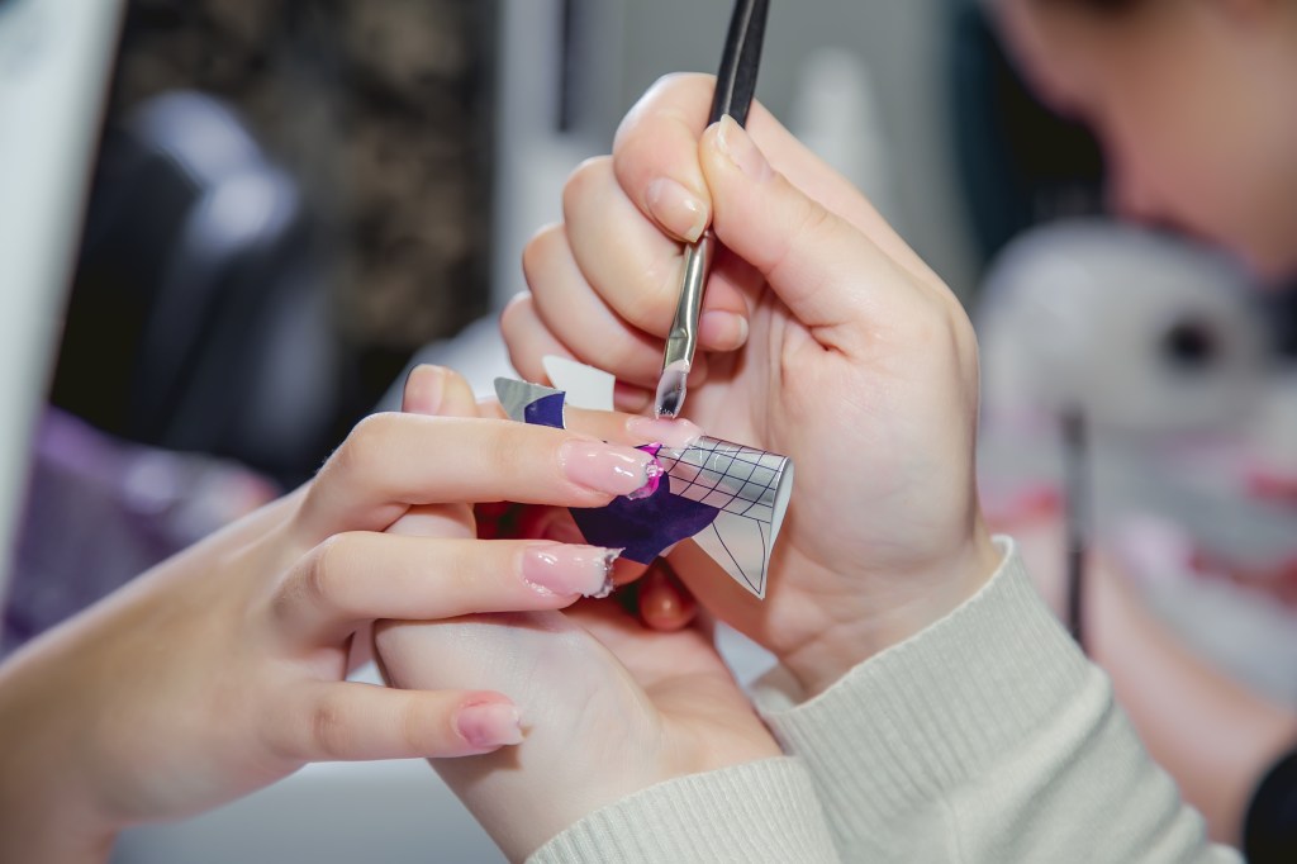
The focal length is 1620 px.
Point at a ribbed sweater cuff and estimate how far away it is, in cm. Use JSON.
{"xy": [930, 703], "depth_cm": 36.9}
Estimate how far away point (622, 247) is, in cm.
37.0
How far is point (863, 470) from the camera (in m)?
0.36
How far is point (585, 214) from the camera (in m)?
0.38
